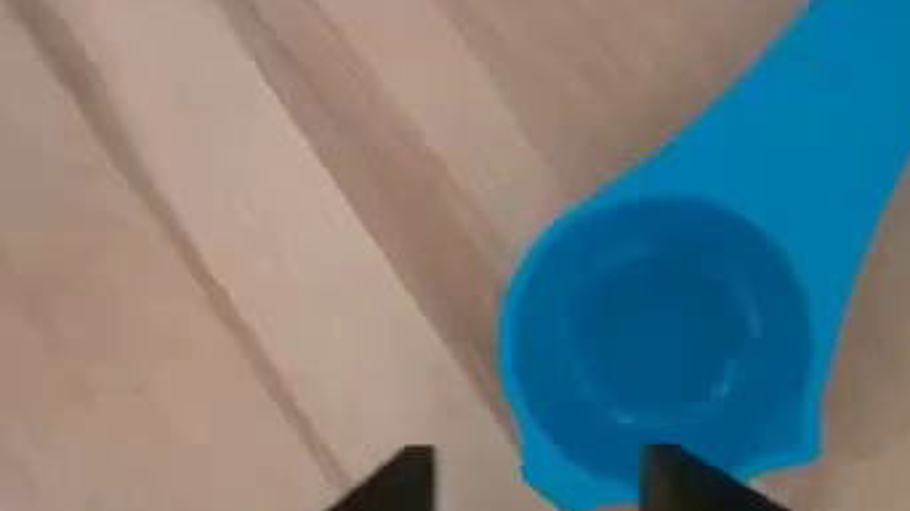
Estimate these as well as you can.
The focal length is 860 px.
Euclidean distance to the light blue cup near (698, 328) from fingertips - 4.2 in.
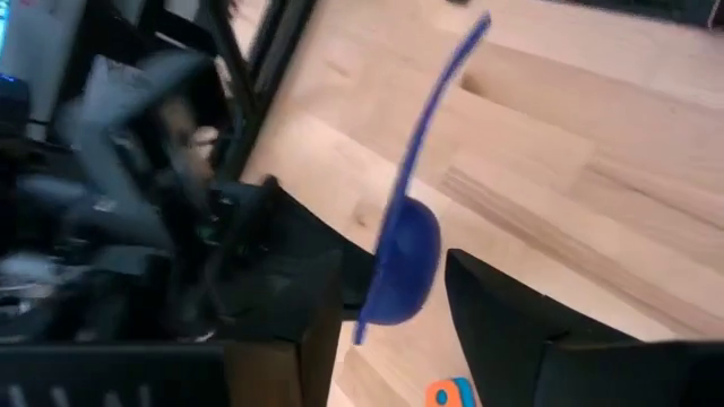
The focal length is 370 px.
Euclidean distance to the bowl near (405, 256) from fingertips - 0.8 in.
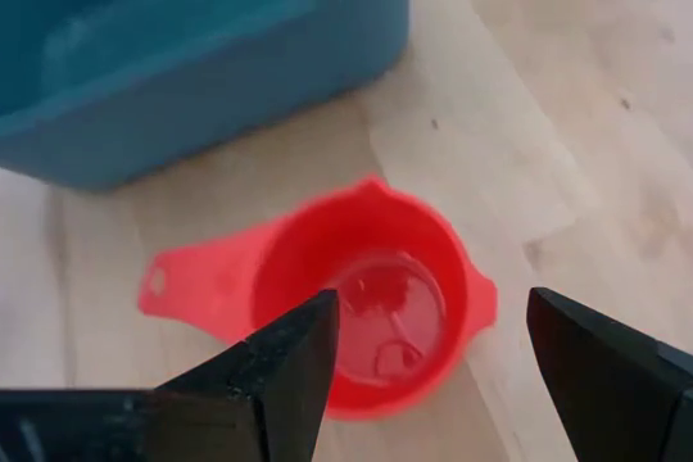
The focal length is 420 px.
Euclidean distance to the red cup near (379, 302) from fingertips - 3.6 in.
